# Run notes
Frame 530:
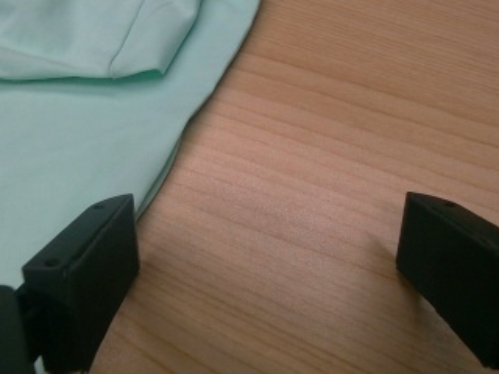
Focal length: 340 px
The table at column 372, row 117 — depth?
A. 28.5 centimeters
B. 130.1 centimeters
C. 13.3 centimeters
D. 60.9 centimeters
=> C
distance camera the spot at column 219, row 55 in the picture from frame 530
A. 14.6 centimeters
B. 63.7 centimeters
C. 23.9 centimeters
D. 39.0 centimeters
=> A
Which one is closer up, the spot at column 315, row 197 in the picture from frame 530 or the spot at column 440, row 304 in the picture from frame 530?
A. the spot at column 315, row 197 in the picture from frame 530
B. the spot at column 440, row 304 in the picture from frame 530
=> B
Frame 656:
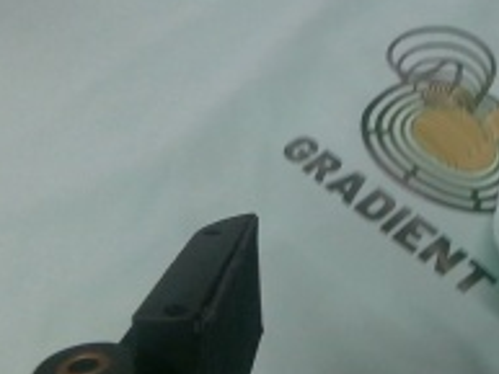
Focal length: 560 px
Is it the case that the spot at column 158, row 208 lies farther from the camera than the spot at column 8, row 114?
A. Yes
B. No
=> B
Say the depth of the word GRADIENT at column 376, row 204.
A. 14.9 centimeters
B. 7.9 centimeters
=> A
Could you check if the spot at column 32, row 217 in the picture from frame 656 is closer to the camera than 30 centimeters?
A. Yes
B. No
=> A
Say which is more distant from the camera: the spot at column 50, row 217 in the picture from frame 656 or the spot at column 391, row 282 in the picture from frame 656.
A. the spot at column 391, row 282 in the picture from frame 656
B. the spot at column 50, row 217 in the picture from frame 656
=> B
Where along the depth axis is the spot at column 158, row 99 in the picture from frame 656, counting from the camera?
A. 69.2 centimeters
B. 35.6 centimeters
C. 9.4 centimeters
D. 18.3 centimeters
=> D
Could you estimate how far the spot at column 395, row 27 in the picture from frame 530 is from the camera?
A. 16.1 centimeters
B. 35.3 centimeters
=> A
